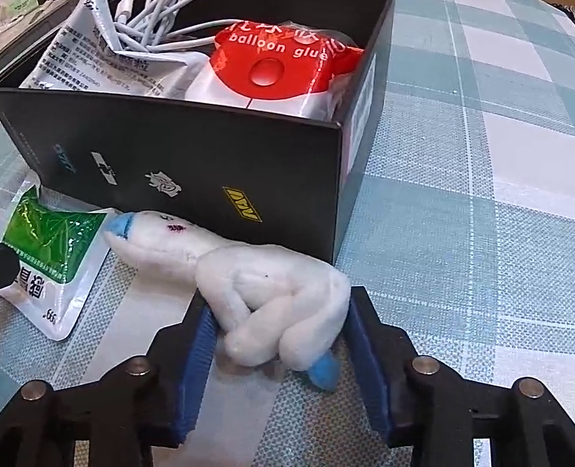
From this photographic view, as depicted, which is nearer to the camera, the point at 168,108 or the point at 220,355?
the point at 168,108

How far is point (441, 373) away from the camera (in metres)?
0.077

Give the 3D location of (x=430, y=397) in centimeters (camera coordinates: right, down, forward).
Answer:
(3.1, 3.7, 7.1)

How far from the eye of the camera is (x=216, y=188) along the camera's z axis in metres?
0.117

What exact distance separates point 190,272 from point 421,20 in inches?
12.14

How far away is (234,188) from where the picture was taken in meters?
0.114

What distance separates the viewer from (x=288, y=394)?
4.60 inches

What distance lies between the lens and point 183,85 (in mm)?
142

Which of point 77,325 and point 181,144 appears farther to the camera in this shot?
point 77,325

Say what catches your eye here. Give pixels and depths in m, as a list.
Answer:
- white plush toy (263, 295): 0.109 m
- black box (204, 164): 0.110 m

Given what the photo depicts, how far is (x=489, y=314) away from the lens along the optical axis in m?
0.127

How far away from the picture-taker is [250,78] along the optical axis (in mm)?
114

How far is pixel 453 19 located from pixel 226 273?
334 millimetres

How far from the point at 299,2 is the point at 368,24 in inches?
1.50

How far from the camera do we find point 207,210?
0.426ft

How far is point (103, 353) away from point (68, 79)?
11.9 cm

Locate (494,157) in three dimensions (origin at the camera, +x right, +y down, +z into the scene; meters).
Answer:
(0.114, -0.040, 0.175)

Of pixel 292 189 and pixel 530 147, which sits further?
pixel 530 147
